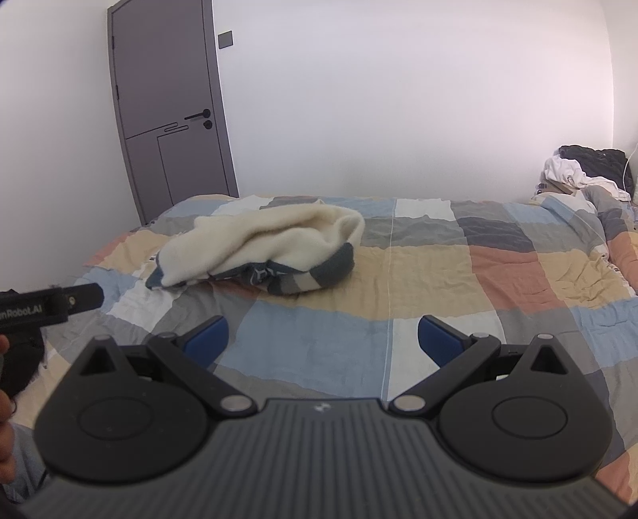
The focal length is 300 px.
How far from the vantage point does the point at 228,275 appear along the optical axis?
581 mm

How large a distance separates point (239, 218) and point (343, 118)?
3.002 ft

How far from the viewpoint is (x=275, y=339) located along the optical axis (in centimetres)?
45.9

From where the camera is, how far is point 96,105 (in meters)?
1.392

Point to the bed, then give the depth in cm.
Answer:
(479,280), 51.7 cm

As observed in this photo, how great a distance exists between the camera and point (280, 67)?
121.3 centimetres

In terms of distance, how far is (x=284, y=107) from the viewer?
51.64 inches

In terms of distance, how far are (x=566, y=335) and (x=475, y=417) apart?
1.553 ft

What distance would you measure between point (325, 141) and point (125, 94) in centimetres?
147.6

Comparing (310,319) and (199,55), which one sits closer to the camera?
(310,319)

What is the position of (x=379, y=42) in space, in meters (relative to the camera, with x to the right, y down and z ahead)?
(0.236, -0.916, 1.050)

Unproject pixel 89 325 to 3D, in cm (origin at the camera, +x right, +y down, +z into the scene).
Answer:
(-51.8, 16.4, 48.3)

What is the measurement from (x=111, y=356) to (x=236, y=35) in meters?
1.622

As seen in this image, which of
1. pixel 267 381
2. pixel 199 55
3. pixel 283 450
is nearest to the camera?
pixel 283 450

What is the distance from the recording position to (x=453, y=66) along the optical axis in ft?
3.328

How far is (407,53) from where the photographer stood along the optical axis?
1.044m

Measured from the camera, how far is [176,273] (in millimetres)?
585

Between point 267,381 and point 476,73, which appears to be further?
point 476,73
